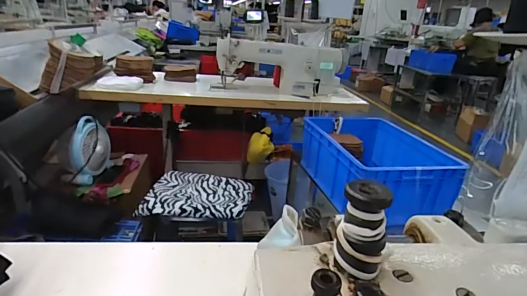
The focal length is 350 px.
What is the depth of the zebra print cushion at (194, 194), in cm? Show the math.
Opposite edges: (145, 194), (252, 198)
True span: about 38.6 cm
Span in the image = sqrt((252 - 145)^2 + (198 - 194)^2) = 107 px
Distance from the camera = focal length * true span / span in the image = 350 * 38.6 / 107 = 126.3 cm
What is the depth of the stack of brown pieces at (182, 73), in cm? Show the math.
Opposite edges: (164, 73), (197, 73)
True span: about 16.3 cm
Span in the image = 197 - 164 = 33 px
Distance from the camera = focal length * true span / span in the image = 350 * 16.3 / 33 = 172.9 cm
